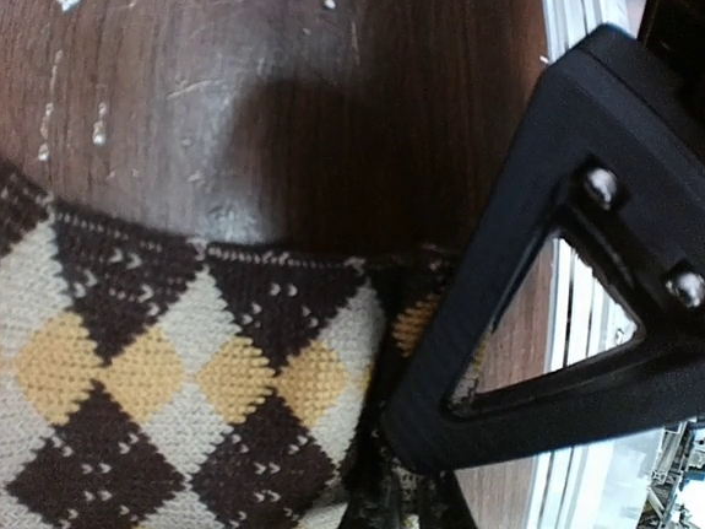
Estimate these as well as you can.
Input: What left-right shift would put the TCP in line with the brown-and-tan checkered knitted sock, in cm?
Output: 3.4 cm left
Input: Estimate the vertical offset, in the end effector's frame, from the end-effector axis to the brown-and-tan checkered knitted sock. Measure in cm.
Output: 4.5 cm up
